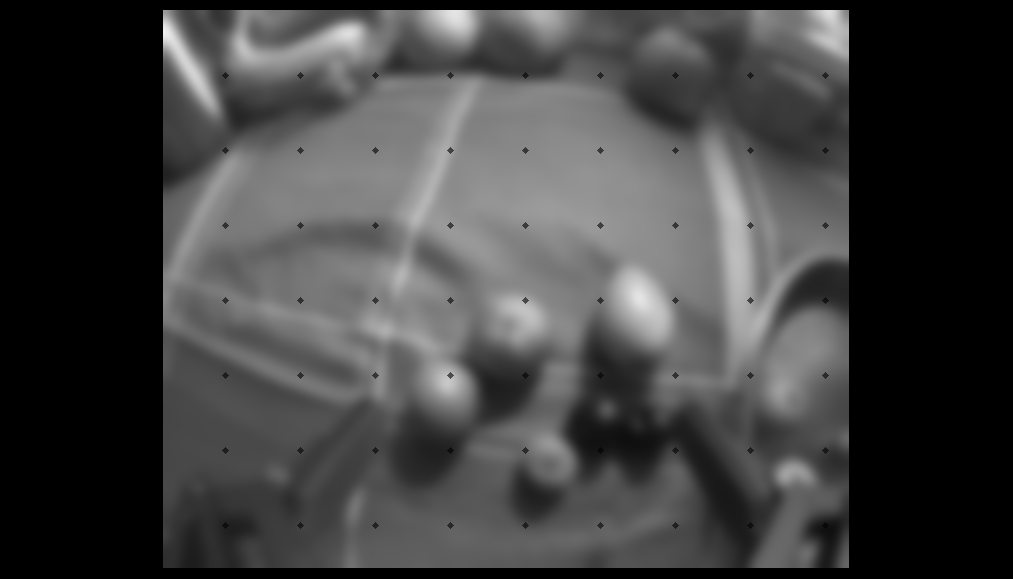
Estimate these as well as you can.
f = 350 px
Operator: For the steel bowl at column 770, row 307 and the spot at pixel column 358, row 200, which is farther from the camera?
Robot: spot at pixel column 358, row 200
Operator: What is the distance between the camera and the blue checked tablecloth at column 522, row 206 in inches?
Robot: 8.0
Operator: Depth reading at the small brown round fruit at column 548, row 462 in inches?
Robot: 5.2
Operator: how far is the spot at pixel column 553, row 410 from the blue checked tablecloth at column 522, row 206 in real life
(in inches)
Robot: 4.6
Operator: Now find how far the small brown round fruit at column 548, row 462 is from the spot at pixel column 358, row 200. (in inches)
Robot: 7.6
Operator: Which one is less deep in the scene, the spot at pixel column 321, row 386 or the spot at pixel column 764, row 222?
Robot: spot at pixel column 321, row 386
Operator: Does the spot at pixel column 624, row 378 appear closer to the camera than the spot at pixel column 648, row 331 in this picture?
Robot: no
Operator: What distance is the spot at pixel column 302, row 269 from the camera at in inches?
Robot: 7.6
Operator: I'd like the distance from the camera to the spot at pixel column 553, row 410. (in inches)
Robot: 6.3
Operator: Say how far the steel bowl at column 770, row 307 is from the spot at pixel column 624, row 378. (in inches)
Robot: 3.5
